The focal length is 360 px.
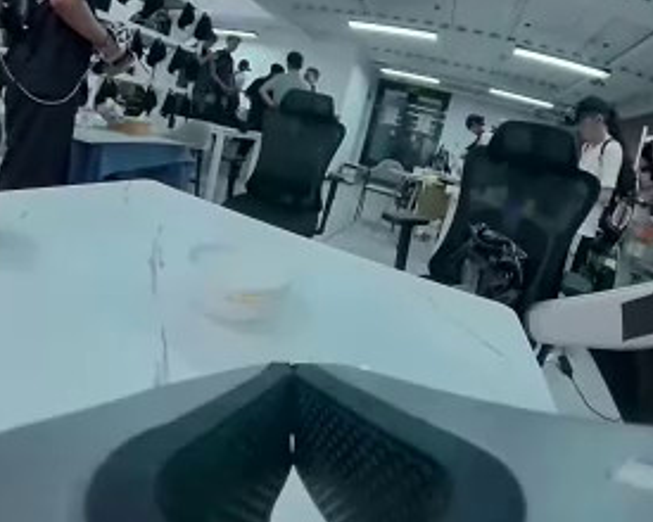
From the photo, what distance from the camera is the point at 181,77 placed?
305.2 centimetres

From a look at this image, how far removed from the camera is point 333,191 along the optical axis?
1.922 meters

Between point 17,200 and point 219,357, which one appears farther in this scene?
point 17,200

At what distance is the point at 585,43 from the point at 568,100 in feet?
3.366

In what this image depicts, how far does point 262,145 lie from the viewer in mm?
2085

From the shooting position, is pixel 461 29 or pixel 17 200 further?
pixel 461 29

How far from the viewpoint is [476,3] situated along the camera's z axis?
346.6 centimetres

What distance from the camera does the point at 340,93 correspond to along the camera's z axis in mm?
4948

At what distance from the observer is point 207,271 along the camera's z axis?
29.7 centimetres

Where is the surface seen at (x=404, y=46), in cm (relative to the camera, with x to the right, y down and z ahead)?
(126.5, -320.1, 479.7)

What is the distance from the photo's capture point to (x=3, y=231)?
308mm

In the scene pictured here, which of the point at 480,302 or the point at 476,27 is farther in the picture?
the point at 476,27

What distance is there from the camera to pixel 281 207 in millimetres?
2043

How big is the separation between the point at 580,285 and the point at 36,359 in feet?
3.666

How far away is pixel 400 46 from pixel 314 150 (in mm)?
3993

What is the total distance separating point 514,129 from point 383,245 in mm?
2335

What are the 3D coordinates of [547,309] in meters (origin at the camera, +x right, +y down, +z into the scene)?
(0.126, 0.031, 0.195)
